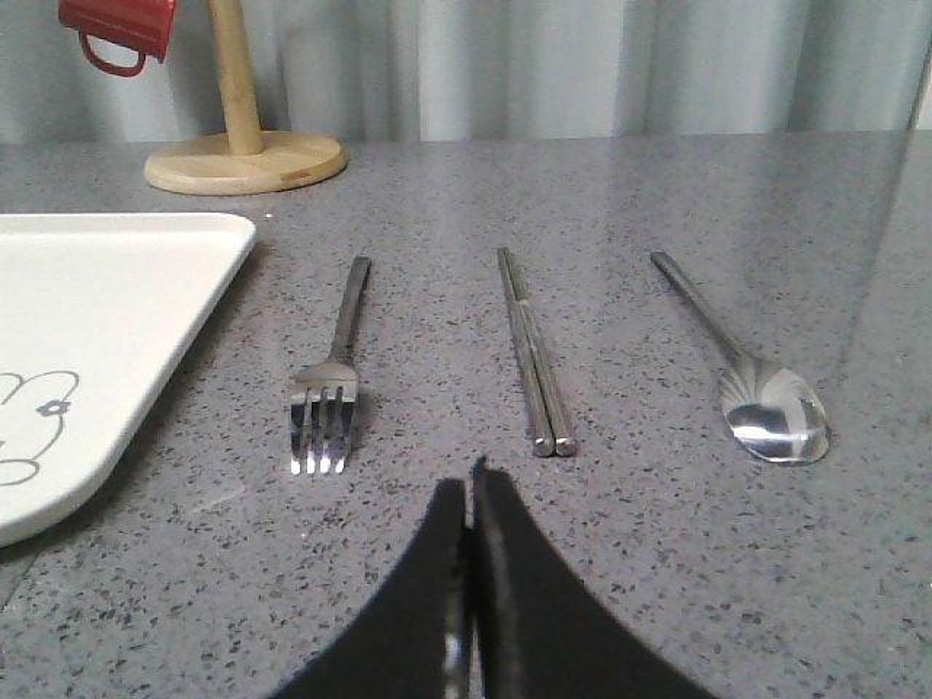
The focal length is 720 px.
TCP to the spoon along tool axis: 13.6 cm
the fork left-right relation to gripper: Left
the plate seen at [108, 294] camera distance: 36.0 cm
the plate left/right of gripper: Left
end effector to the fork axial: 14.3 cm
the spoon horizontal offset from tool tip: Right: 10.8 cm
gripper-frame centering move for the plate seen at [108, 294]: Left: 18.0 cm, down: 3.8 cm
